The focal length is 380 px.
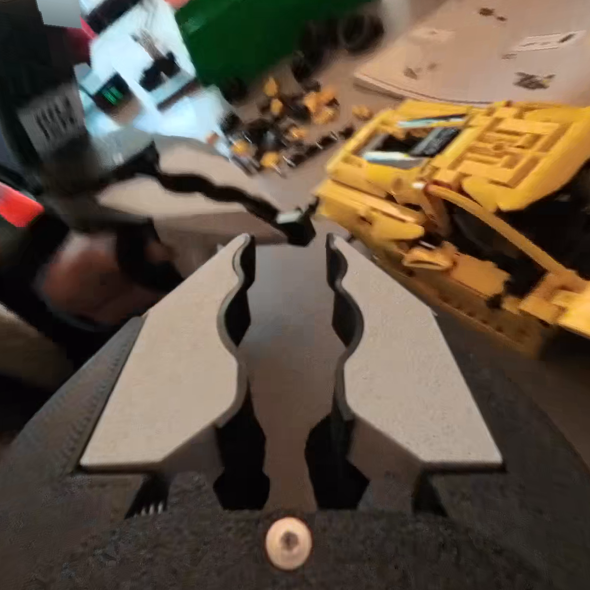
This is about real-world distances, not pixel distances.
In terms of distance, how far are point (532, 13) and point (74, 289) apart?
0.44m

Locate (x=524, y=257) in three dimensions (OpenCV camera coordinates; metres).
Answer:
(0.106, -0.018, 0.176)

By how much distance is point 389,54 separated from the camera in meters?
0.40

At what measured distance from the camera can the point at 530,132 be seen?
178 millimetres

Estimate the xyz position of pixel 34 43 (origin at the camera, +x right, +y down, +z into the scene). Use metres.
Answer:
(-0.129, -0.126, 0.186)

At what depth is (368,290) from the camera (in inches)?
4.07

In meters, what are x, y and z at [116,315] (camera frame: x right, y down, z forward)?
(-0.133, 0.014, 0.288)

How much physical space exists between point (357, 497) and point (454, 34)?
1.382 feet

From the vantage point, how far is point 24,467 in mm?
64

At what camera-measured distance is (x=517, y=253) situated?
0.609ft

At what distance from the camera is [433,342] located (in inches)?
3.41

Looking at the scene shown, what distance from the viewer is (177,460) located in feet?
0.21

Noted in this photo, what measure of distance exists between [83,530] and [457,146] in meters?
0.21

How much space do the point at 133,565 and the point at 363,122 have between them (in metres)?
0.39

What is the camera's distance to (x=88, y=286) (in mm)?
255

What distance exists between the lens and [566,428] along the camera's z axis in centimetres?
16.8

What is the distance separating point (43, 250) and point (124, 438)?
0.28 m
